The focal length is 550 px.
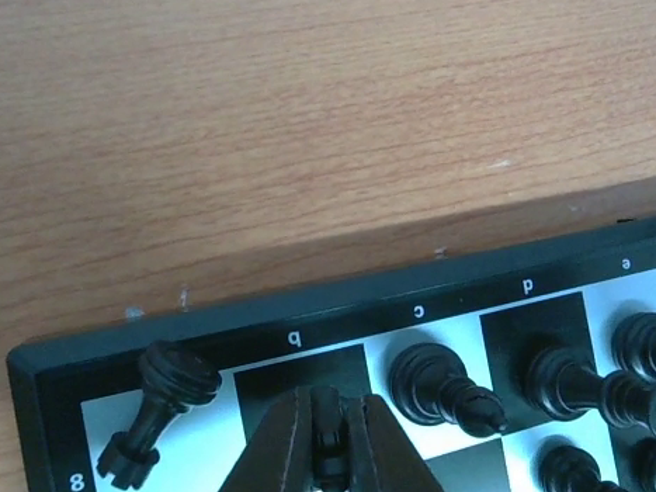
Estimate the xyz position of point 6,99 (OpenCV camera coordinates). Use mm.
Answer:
(-78, -36, 131)

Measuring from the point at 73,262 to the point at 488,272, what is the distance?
0.341 ft

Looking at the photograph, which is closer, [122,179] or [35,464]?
[35,464]

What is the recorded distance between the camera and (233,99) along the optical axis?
0.474ft

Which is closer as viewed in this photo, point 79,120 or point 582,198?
point 79,120

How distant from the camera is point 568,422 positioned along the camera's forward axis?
14.6 cm

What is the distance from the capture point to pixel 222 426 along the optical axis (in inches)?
4.91

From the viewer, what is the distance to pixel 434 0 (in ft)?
0.523

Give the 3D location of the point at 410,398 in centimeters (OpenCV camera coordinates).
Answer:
(1.9, 3.5, 12.7)

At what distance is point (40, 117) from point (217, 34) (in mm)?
49

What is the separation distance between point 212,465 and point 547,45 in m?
0.152

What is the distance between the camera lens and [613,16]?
0.175 meters

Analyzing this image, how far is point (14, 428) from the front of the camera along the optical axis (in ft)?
0.425

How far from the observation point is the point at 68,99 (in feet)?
0.442

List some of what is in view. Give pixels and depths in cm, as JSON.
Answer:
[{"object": "small black chessman", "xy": [328, 454], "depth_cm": 8.4}]

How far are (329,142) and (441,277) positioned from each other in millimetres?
47

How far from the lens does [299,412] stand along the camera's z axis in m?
0.086

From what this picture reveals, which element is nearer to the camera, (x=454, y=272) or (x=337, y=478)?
(x=337, y=478)
